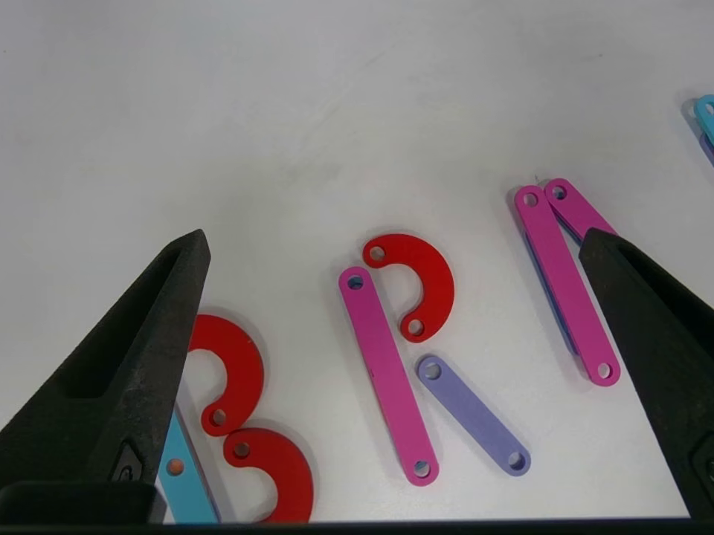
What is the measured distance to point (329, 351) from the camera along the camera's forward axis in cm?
28.8

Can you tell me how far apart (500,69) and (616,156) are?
0.320 ft

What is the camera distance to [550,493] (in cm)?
28.2

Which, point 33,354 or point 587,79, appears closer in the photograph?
point 33,354

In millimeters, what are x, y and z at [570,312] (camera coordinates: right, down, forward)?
(129, 27, 289)

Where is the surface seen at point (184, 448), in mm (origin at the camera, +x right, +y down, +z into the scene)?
(-95, 99, 264)

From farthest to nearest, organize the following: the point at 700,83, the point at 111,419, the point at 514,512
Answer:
the point at 700,83 → the point at 514,512 → the point at 111,419

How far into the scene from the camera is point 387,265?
298mm

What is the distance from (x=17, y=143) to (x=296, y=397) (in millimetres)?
237

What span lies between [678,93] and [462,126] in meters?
0.16

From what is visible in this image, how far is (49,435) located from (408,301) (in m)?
0.24

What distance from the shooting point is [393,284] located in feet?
0.97

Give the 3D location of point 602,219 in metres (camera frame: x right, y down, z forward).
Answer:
(0.154, -0.030, 0.299)

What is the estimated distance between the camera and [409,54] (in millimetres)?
324

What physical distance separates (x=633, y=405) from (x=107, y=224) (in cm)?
34.2

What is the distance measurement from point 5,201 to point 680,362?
0.35 metres

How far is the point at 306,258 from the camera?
0.973 feet

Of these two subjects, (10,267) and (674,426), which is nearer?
(674,426)

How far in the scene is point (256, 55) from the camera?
1.046 ft

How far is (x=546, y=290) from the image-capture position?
0.30m

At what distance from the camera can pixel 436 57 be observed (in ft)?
1.06

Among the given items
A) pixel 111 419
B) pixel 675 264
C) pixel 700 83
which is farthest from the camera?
pixel 700 83
